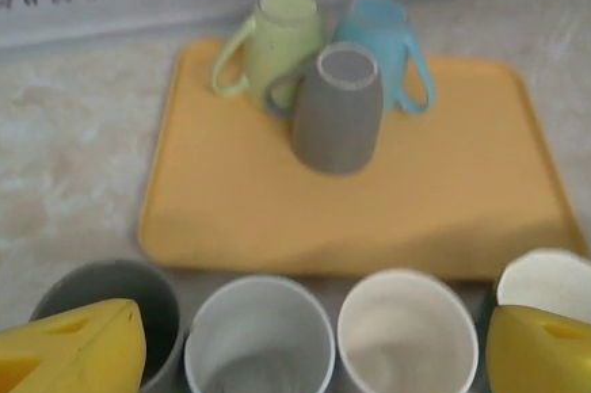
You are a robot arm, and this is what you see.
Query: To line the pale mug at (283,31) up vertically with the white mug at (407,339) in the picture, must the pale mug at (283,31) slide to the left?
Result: no
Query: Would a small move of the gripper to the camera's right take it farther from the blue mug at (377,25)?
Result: no
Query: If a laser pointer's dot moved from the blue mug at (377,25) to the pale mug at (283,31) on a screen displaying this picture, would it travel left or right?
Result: left
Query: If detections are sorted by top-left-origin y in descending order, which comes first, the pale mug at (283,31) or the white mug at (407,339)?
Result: the white mug
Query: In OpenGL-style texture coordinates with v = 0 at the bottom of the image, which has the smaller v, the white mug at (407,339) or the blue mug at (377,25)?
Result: the white mug
